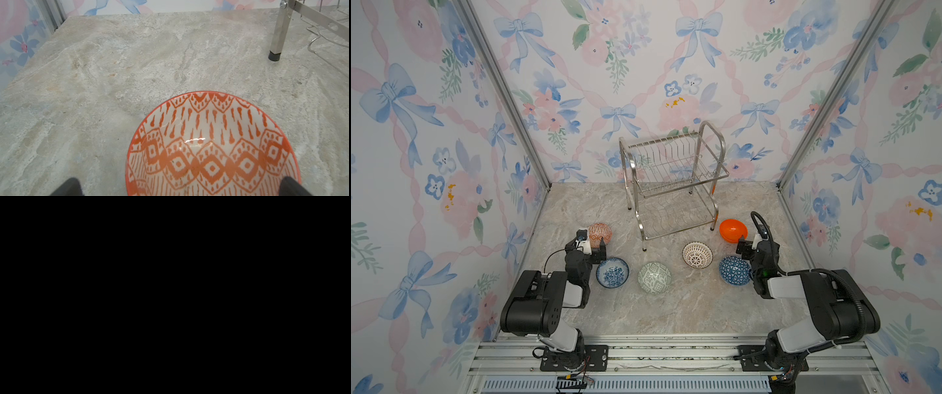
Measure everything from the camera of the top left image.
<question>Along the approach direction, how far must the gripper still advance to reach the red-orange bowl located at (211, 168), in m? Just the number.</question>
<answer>0.063</answer>
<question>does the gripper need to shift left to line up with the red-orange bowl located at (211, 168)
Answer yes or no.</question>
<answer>No</answer>
